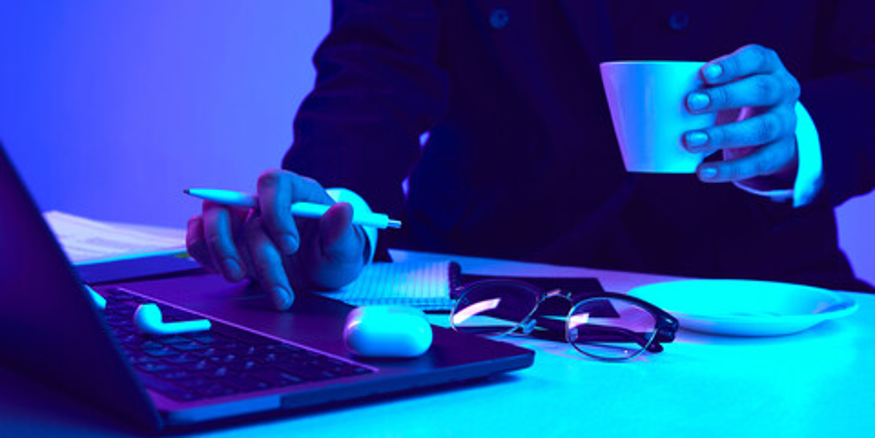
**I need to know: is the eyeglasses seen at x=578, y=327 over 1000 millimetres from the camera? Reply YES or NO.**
NO

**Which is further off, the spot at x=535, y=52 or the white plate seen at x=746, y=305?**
spot at x=535, y=52

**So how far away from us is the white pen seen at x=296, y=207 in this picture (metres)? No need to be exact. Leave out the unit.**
0.94

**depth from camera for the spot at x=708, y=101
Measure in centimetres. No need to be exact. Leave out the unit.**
91

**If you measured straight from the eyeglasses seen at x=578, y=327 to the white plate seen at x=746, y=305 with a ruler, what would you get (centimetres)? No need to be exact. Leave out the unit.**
16

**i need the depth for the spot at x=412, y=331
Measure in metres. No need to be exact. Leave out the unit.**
0.75

